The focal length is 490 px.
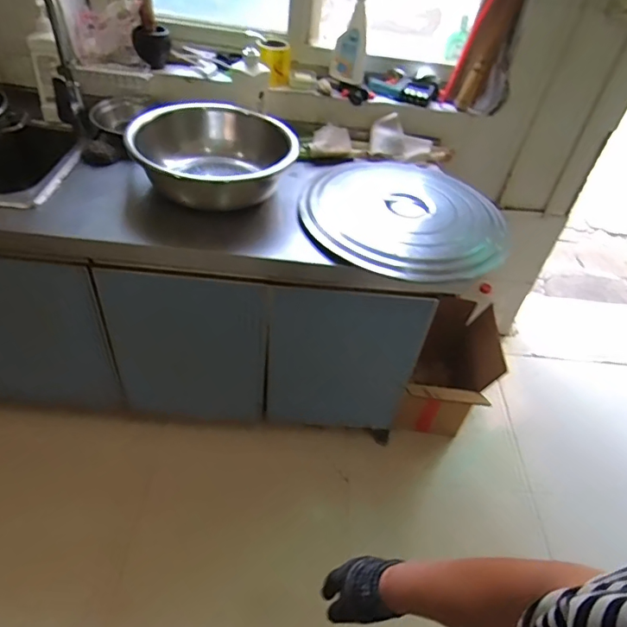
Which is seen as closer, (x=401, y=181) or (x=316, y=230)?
(x=316, y=230)

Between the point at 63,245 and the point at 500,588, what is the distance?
105.3cm

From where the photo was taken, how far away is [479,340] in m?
1.938

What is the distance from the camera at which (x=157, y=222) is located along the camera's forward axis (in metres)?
1.153

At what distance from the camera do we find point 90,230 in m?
1.078

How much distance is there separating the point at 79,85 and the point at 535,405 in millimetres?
1962

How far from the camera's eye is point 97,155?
125.4cm

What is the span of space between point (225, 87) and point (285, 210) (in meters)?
0.480

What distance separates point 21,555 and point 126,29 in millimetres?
1481

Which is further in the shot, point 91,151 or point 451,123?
point 451,123

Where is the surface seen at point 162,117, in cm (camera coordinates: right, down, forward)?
(-35.4, -46.1, 116.6)

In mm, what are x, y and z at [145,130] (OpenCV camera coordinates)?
(-381, -416, 1126)

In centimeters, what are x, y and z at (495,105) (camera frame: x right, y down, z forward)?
(59.3, -67.7, 158.2)

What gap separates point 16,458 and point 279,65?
1.580 meters

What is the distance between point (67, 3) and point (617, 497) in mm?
2305

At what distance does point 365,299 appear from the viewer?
1198mm

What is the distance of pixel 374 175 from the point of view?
144.3 centimetres

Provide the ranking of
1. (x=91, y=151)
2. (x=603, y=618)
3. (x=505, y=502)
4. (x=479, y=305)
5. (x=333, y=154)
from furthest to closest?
(x=479, y=305) → (x=505, y=502) → (x=333, y=154) → (x=91, y=151) → (x=603, y=618)

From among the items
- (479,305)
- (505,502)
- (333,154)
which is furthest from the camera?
(479,305)

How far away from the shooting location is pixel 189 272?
1.156 metres

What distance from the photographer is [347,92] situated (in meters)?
1.459

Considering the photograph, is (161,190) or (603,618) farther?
(161,190)

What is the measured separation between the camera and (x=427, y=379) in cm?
194.3
